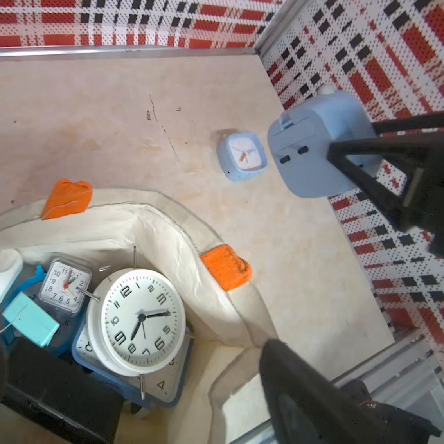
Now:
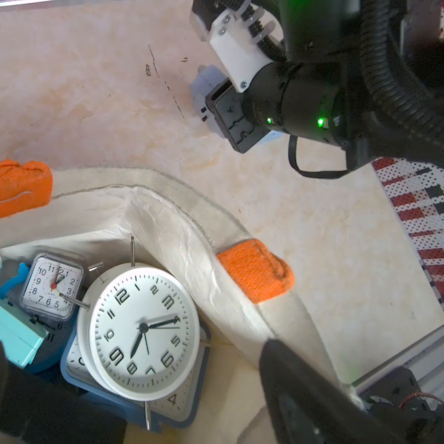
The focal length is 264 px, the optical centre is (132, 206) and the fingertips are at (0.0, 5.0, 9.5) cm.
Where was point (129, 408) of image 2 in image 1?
[125, 387]
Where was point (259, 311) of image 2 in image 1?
[229, 297]
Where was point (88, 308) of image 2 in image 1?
[99, 300]
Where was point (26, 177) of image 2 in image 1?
[77, 191]
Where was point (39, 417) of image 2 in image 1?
[55, 387]
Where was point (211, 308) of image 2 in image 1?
[195, 299]
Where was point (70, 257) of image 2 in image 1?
[80, 263]
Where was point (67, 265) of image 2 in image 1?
[77, 269]
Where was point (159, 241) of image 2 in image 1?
[157, 248]
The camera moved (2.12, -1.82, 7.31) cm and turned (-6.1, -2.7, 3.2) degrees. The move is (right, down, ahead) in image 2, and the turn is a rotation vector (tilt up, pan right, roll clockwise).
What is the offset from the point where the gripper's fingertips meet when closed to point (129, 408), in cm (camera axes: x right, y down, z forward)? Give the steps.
Same point in image 1: (125, 387)
Lens distortion: small
With the camera's turn undone = (125, 387) rotated by (6.1, 2.7, -3.2) degrees = (146, 348)
Disparity in y = 348 - 408 = -60 px
Pixels from centre = 348 - 206 = 142 px
Depth = (focal length · move down - pixels from centre · move ahead) / disparity = (264 · (-1.82) - 142 · 7.31) / (-60) = (-480.48 - 1038.02) / (-60) = -1518.5 / (-60) = 25.3 cm
Right of the camera ≈ -0.3 cm
Down from the camera ≈ 18.2 cm
From the fingertips = (right, down, depth) - fingertips = (-0.3, 18.2, 25.3) - (0.0, 5.0, 9.5) = (-0.3, 13.2, 15.8) cm
Between the fingers? no
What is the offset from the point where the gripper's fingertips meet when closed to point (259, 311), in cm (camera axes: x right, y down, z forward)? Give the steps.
Same point in image 1: (229, 297)
Lens distortion: small
With the camera's turn undone = (229, 297) rotated by (6.1, 2.7, -3.2) degrees = (244, 262)
Disparity in y = 262 - 311 = -49 px
Pixels from centre = 262 - 206 = 56 px
Depth = (focal length · move down - pixels from centre · move ahead) / disparity = (264 · (-1.82) - 56 · 7.31) / (-49) = (-480.48 - 409.36) / (-49) = -889.84 / (-49) = 18.2 cm
Right of the camera ≈ 8.7 cm
Down from the camera ≈ 6.7 cm
From the fingertips = (right, down, depth) - fingertips = (8.7, 6.7, 18.2) - (0.0, 5.0, 9.5) = (8.7, 1.7, 8.7) cm
Between the fingers? no
